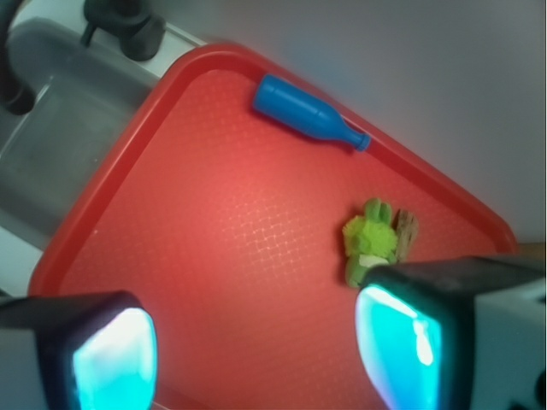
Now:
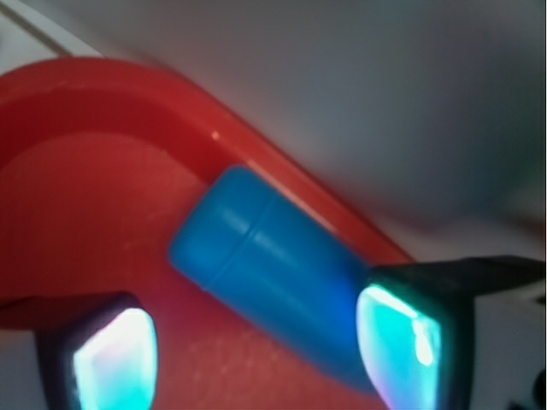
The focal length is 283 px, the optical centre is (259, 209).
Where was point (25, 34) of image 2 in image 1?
[170, 36]
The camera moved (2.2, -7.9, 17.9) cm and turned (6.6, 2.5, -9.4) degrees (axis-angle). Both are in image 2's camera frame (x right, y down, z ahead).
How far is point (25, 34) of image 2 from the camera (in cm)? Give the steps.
In image 1: (170, 36)
Lens distortion: too large to triangulate
Depth ≈ 10.0 cm
